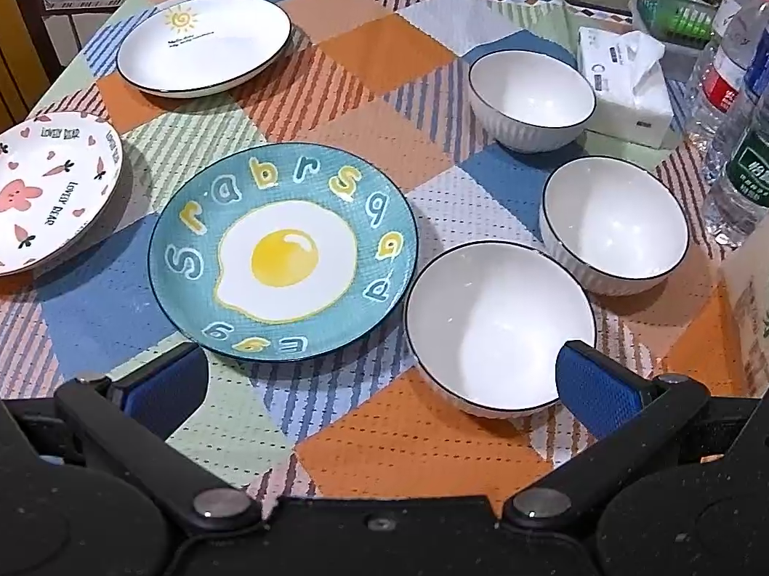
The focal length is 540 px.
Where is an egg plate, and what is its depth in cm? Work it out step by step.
Pixel: (286, 250)
Opposite edges: (148, 262), (417, 242)
Size in pixels = sqrt((417 - 148)^2 + (262 - 242)^2) = 270 px
Physical size: about 24.2 cm
Distance = focal length * physical size / size in pixels = 540 * 24.2 / 270 = 48.4 cm
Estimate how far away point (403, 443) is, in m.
0.405
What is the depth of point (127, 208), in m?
0.537
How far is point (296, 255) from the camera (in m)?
0.504
